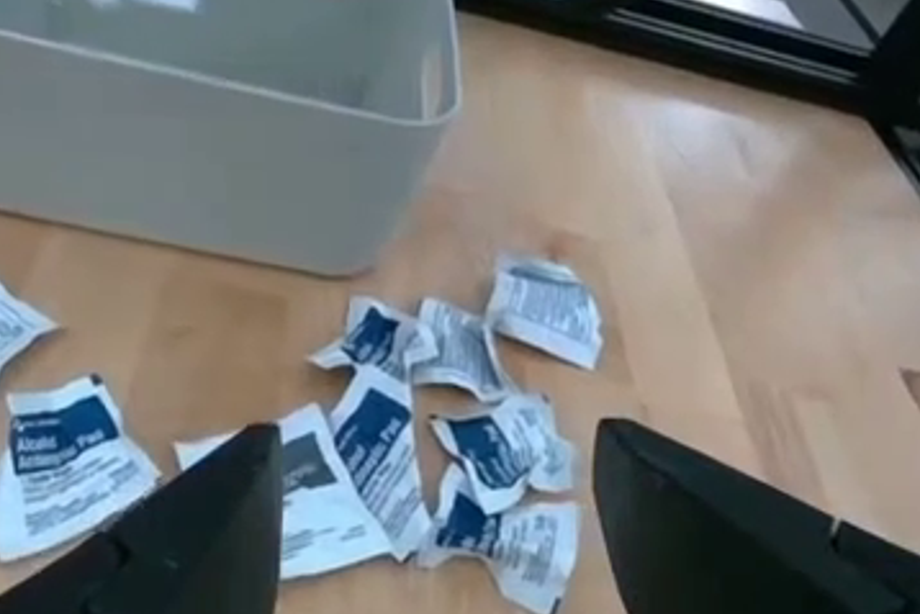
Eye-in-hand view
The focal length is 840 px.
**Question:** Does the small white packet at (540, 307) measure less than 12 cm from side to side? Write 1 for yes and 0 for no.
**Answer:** 1

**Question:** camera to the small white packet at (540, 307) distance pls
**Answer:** ~33.3 cm

